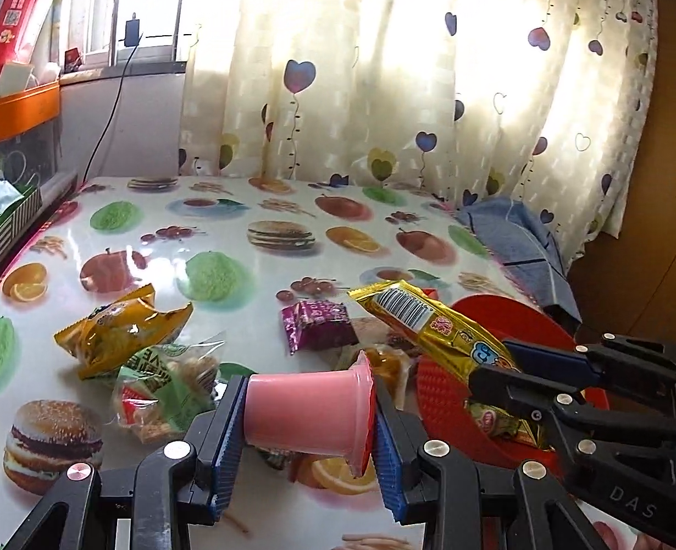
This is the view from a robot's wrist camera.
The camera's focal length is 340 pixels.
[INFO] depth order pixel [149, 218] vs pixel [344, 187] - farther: pixel [344, 187]
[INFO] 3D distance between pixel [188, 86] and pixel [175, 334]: 52.3 cm
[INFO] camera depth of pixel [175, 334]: 23.7 cm
